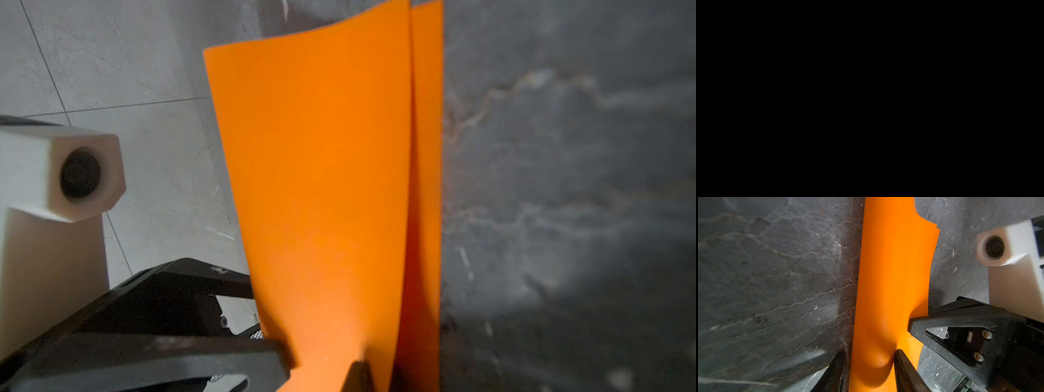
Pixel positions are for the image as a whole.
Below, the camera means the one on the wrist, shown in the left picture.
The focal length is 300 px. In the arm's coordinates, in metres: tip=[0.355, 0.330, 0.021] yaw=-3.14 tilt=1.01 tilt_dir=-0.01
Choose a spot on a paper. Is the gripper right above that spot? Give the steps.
Paper: at (327, 171)
Spot straight below the gripper: (386, 365)
Gap right in the image ≈ -0.016 m
Gap up in the image ≈ 0.060 m
Image right, in the arm's axes = (cos(yaw), sin(yaw)) = (cos(-3.14), sin(-3.14)) = (-1.000, -0.002)
Image up, in the arm's axes = (-sin(yaw), cos(yaw)) = (0.002, -1.000)
Move = gap right × image right + gap up × image up = -0.016 × (-1.000, -0.002) + 0.060 × (0.002, -1.000) = (0.016, -0.060) m
Goal = tip + move = (0.355, 0.330) + (0.016, -0.060) = (0.371, 0.270) m
Distance to move = √(0.016² + (-0.060)²) = 0.062 m
Lined up (within 0.02 m)? 0.062 ≥ 0.02, so no
